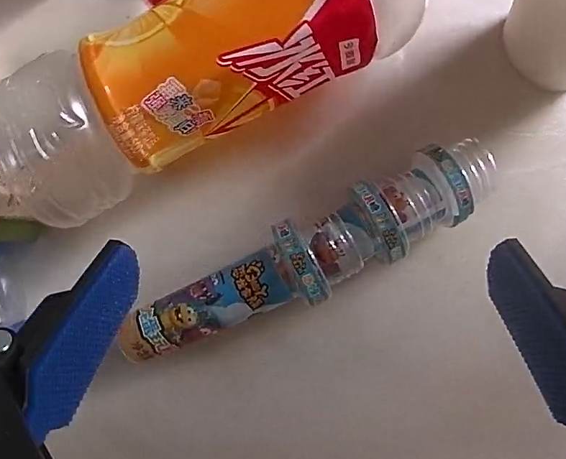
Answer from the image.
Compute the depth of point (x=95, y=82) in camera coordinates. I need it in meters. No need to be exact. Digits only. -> 0.13
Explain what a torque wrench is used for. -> A torque wrench is used to tighten a bolt or nut to a specific torque.
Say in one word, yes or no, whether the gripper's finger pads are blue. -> Yes
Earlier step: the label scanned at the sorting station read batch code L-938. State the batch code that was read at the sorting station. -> The batch code read at the sorting station was L-938.
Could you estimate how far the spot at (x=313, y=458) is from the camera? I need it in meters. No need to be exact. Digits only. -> 0.17
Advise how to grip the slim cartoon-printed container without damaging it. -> Close the jaws gently across its narrow width, since its thin clear plastic could be crushed.
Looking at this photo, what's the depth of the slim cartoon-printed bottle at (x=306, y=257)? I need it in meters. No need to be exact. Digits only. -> 0.15
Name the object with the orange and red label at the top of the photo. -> A plastic drink bottle
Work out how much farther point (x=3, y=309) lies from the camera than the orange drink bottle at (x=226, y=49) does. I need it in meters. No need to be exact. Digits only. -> 0.05
